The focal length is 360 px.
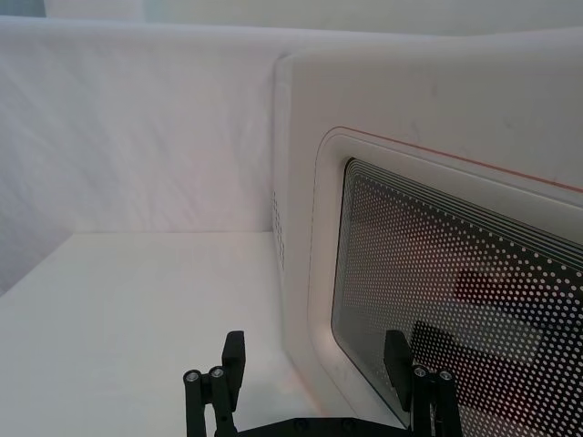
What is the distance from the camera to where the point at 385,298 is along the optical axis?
18.9cm

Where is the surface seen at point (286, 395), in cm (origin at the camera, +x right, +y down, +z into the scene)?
(-0.7, 13.8, 27.9)

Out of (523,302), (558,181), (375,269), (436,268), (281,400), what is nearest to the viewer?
(558,181)

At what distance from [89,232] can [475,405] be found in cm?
55.4

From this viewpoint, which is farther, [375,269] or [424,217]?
[375,269]

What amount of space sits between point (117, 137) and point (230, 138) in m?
0.154

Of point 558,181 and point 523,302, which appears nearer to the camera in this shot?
point 558,181

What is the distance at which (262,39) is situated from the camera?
0.468 metres

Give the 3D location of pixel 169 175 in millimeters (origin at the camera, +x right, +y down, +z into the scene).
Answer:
(-182, -63, 525)

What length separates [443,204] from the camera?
14.6cm

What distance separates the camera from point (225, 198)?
54.8 cm

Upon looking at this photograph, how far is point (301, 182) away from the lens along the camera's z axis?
240 mm

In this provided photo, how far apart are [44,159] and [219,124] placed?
9.68 inches

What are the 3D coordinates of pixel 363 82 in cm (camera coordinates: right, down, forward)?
(3.2, -6.3, 16.7)

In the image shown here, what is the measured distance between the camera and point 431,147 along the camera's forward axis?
0.136 m

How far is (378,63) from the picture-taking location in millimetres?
157

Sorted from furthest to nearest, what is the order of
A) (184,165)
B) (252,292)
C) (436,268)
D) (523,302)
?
(184,165)
(252,292)
(436,268)
(523,302)

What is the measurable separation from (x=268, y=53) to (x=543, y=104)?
1.417 feet

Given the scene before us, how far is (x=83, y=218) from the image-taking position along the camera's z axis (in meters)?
0.534

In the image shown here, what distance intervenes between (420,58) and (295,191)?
12.8 cm

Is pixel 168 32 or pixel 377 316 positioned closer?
pixel 377 316

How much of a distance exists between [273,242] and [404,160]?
397mm

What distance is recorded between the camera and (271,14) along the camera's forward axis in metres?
0.554
